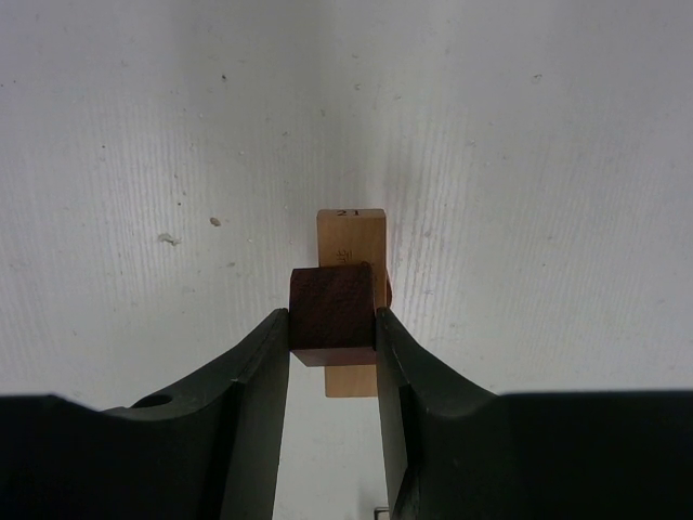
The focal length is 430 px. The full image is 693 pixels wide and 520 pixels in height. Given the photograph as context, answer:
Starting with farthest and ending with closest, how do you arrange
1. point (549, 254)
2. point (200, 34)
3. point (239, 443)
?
point (549, 254) > point (200, 34) > point (239, 443)

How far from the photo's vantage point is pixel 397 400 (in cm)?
8.4

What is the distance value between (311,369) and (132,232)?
0.410 ft

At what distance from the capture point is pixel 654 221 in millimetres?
225

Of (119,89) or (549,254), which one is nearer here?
(119,89)

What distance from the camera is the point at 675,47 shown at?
7.72 inches

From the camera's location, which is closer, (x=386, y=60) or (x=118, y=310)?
(x=386, y=60)

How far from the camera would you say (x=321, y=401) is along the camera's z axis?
26.2cm

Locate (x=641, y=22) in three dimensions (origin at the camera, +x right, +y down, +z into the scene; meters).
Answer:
(0.133, -0.109, 0.192)

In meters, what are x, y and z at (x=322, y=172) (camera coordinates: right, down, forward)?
(-0.013, -0.045, 0.215)

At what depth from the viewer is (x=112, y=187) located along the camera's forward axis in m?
0.216

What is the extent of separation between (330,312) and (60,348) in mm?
194

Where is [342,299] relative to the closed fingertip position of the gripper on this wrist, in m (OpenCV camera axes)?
(0.003, -0.007, 0.000)

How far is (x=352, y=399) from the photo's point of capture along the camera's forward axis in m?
0.262

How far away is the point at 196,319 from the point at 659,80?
266mm

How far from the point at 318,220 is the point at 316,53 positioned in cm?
9.2

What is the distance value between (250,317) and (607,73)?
21.9 centimetres

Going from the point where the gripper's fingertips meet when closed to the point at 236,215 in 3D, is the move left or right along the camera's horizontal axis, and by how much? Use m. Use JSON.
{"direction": "left", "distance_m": 0.053}

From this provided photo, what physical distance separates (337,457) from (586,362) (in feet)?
0.545

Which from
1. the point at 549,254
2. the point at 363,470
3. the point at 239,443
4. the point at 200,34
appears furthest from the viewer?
the point at 363,470

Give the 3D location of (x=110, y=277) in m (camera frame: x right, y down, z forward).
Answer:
(-0.130, 0.008, 0.233)

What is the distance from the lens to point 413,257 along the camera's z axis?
0.231 metres

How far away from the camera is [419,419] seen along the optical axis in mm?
61

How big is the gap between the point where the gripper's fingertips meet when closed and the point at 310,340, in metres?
0.011

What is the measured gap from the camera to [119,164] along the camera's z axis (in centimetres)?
21.2

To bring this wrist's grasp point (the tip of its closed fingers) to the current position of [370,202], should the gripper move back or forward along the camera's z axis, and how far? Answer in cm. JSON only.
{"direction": "forward", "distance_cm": 7.1}

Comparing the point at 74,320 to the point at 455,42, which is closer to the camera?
the point at 455,42
